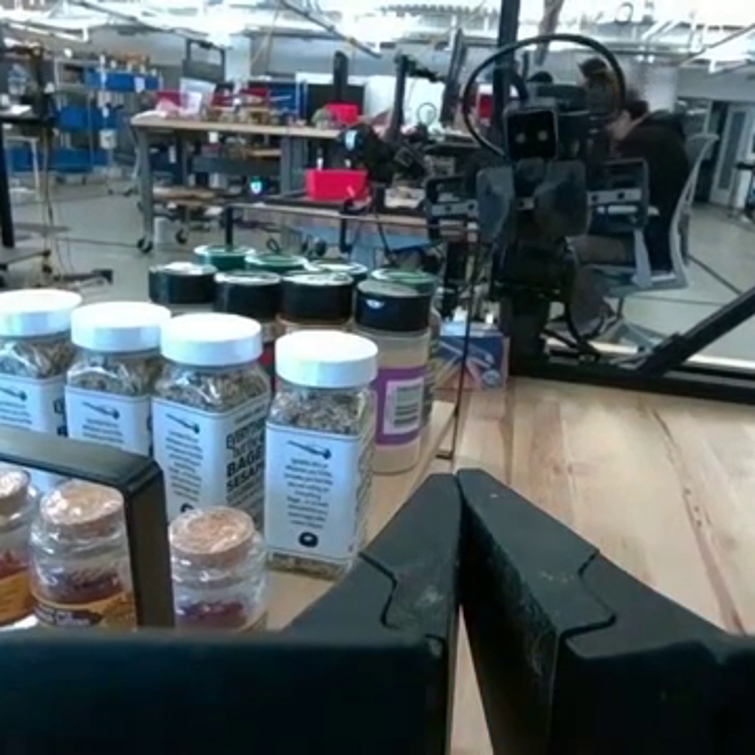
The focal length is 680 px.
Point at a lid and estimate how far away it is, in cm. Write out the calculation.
Pixel: (324, 357)
Edge pixels: (277, 359), (376, 359)
Span in the image = 376 - 277 = 99 px
Physical span ≈ 4.2 cm
Distance = focal length * physical span / span in the image = 680 * 4.2 / 99 = 28.8 cm
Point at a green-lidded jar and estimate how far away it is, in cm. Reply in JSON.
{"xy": [227, 259], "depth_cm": 45.9}
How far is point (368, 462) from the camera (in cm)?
32.2
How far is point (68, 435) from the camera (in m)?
0.329
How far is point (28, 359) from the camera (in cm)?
31.9
